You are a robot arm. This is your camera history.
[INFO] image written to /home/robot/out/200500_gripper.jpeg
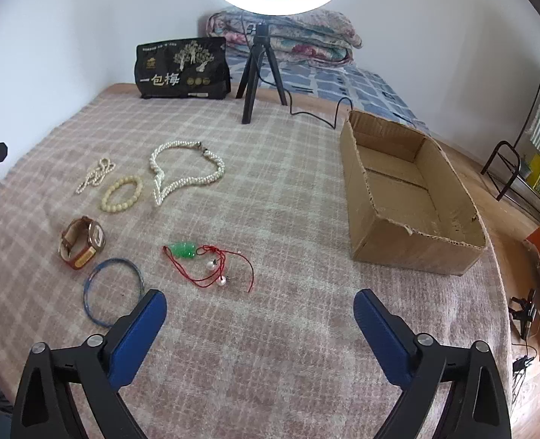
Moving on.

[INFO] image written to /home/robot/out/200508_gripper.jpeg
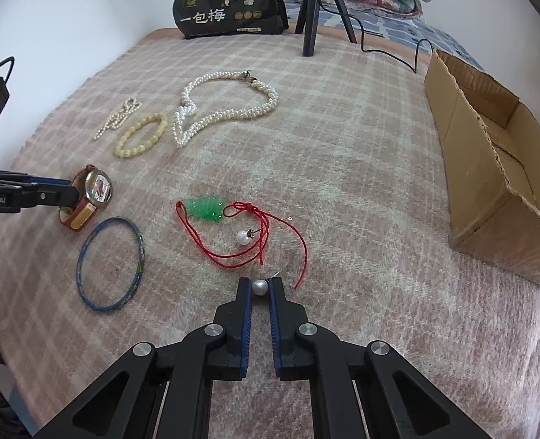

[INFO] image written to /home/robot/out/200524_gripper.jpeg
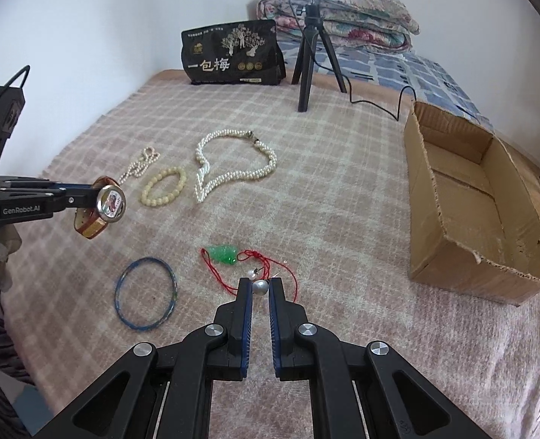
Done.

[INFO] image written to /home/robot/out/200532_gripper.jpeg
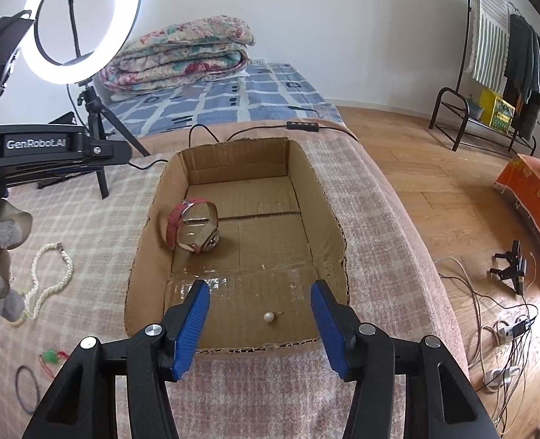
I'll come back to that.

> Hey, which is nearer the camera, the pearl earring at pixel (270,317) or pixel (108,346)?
pixel (108,346)
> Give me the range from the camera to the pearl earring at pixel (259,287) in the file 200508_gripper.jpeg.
11.4cm
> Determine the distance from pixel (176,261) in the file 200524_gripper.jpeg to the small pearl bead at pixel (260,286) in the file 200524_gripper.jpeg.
9.9cm
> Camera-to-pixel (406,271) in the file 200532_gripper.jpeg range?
21.9cm
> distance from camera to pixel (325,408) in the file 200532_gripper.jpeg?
14.2cm
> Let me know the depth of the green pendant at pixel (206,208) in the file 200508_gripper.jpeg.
14.3cm
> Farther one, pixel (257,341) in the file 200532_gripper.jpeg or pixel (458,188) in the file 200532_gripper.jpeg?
pixel (458,188) in the file 200532_gripper.jpeg
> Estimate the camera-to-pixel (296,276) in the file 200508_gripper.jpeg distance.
12.0cm
